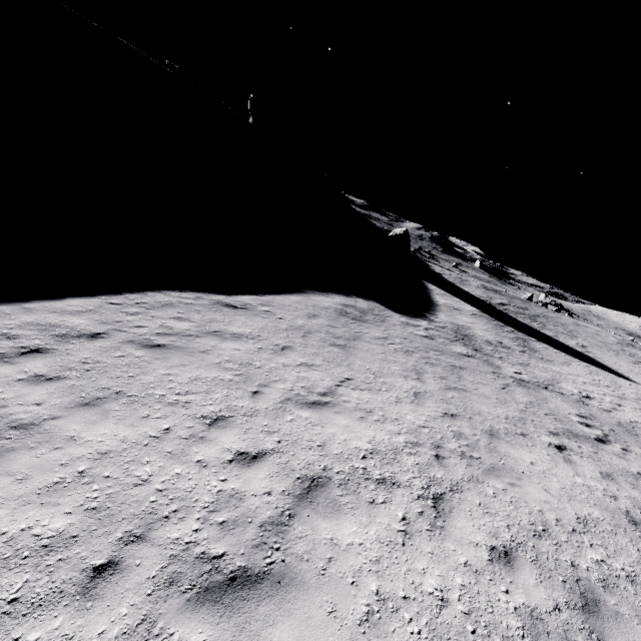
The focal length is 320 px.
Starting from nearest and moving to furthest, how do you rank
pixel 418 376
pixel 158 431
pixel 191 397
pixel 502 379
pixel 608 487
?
pixel 158 431 → pixel 191 397 → pixel 608 487 → pixel 418 376 → pixel 502 379

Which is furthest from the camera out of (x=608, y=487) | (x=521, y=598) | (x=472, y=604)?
(x=608, y=487)

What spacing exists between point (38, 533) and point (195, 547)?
5.58 ft

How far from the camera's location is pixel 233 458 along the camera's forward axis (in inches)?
208

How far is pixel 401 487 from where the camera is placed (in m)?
5.62

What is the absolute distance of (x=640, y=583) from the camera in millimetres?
5109

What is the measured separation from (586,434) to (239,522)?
1202 cm

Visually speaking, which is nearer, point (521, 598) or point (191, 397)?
point (521, 598)

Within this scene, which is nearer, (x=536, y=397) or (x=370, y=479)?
(x=370, y=479)

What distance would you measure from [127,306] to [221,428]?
583 cm

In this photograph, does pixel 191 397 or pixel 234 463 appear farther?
pixel 191 397

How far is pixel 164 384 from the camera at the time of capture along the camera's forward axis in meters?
6.73

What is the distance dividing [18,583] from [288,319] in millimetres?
9633

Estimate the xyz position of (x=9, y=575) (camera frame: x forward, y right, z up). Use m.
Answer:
(3.15, -3.06, -2.51)

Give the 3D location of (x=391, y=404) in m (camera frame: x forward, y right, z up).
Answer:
(8.43, 1.86, -2.20)

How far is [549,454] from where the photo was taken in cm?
846

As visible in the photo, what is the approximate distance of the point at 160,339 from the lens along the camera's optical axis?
27.4 feet

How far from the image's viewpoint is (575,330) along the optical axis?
1355 inches

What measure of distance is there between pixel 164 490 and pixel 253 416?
2.23 metres

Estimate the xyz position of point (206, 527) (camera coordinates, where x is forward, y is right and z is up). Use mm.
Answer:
(4090, -1451, -2639)

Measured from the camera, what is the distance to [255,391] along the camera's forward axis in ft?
24.1

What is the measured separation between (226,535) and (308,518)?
115cm

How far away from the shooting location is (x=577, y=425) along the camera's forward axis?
11398 millimetres
